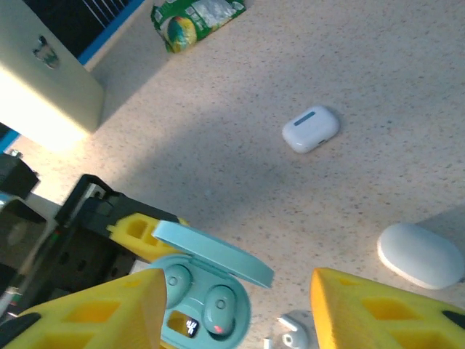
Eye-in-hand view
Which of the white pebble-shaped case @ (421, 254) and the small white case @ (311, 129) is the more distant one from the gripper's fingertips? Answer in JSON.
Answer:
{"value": "small white case"}
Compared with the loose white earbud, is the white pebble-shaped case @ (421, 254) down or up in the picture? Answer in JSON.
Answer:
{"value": "up"}
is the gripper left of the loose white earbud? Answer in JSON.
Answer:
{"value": true}
